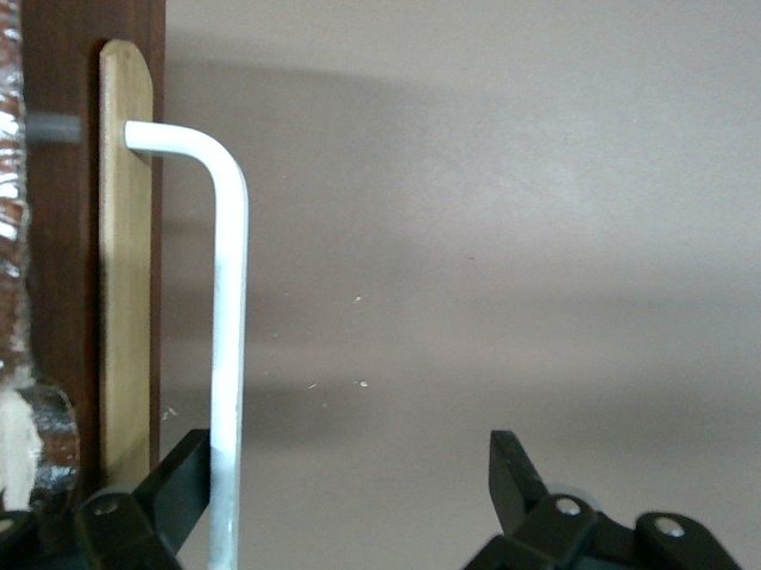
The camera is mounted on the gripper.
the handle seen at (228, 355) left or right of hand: left
